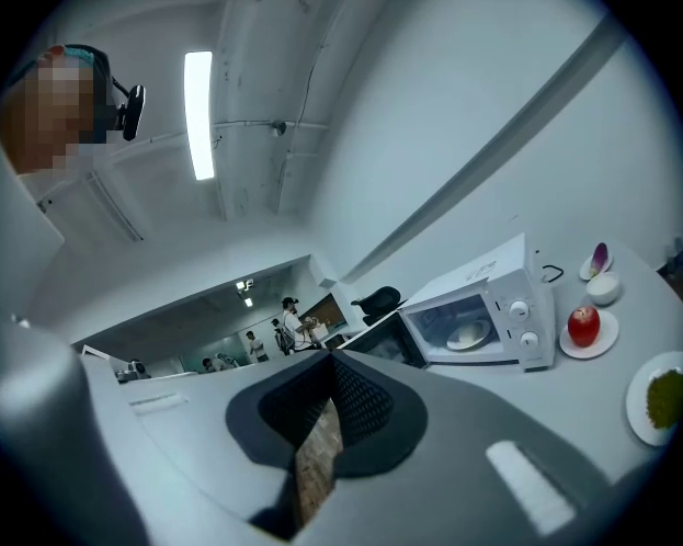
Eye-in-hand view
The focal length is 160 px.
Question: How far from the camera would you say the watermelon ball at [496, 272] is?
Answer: Not in the image.

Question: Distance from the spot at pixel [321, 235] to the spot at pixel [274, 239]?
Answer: 0.81 m.

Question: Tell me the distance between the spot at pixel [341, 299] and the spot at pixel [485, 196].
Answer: 2.34 m.

